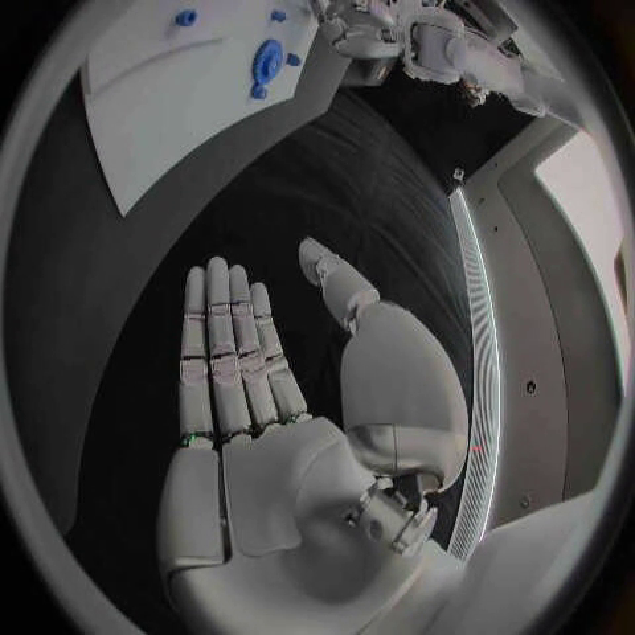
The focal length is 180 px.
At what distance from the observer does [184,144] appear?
0.14m

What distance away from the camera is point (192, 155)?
16.8 cm

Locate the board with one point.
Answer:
(160, 94)

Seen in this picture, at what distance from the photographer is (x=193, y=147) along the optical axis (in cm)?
15.9

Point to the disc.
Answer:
[269, 60]

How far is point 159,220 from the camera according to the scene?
0.17 m
